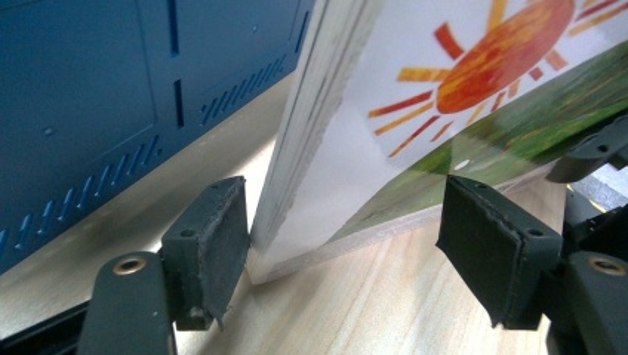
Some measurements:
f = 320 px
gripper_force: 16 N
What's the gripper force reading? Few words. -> Gripper force is 16 N
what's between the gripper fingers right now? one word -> Book
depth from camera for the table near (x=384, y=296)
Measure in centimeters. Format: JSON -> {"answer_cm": 14.0}
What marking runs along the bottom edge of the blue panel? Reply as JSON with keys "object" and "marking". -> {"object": "blue panel", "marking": "row of short slanted slots"}
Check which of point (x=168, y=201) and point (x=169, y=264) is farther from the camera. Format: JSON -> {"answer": "point (x=168, y=201)"}
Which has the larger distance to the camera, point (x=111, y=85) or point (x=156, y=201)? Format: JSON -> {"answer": "point (x=156, y=201)"}
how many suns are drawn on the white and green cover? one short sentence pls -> There is one sun on the cover.
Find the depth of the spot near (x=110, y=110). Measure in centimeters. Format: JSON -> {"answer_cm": 9.5}
